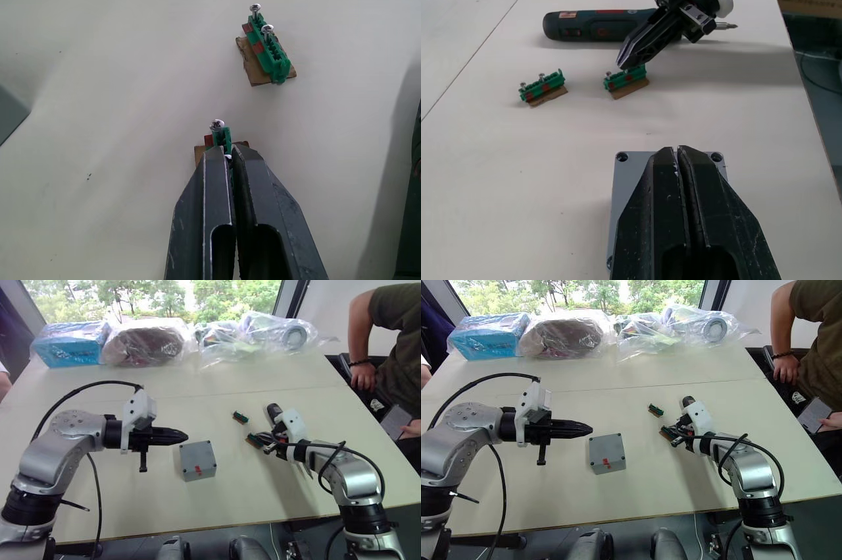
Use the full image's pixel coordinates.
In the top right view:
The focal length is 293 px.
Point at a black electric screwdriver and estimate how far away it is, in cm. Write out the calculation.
Position in the image: (596, 23)
Edge pixels: (599, 9), (599, 40)
Size in the image = 40 - 9 = 31 px
Real size ≈ 3.6 cm
Depth = focal length × real size / size in the image = 293 × 3.6 / 31 = 34.0 cm
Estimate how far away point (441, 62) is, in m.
0.358
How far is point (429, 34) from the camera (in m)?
0.398
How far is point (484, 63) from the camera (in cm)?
35.4
